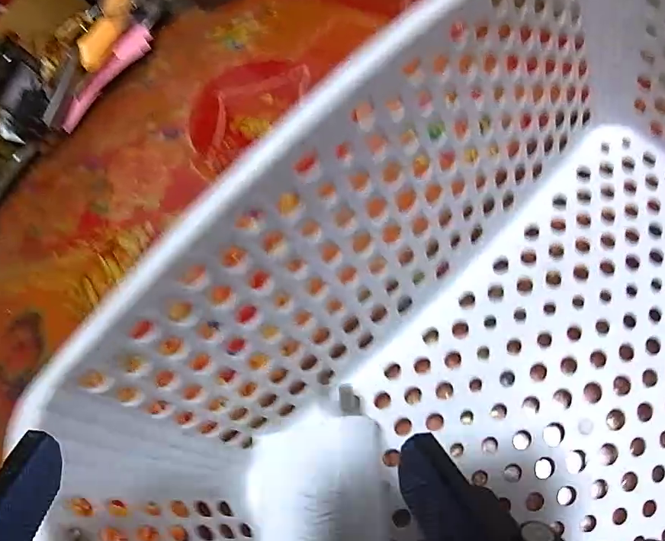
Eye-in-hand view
Question: Give me the range from the camera to the white perforated basket at (586, 193). Tell me briefly.
Answer: Roughly 8.2 inches.

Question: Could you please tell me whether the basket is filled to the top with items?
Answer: No, it's mostly empty.

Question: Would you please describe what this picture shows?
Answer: Two dark gripper fingertips reach into a white plastic basket full of holes, with a white object between them, on a colourful red and orange patterned surface with some clutter at the upper left.

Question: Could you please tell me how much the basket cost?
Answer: Sorry, the photo can't show that.

